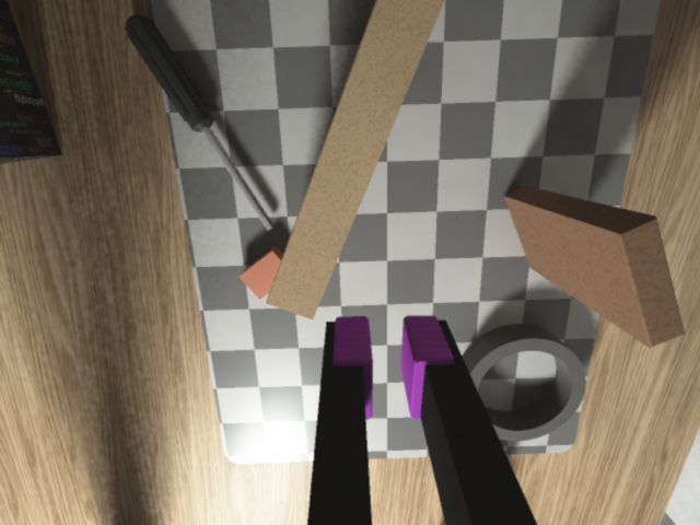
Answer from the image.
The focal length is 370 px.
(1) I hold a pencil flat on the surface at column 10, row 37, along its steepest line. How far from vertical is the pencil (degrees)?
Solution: ~0°
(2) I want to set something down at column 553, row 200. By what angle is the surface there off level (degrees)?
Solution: ~90°
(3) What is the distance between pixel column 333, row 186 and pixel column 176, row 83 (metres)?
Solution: ~0.148 m
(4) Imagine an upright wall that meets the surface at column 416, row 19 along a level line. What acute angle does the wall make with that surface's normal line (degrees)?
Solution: ~0°
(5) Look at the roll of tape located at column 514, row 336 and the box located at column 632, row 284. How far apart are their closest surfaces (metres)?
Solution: ~0.049 m
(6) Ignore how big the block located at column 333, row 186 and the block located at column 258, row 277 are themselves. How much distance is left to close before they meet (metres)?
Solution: ~0.013 m
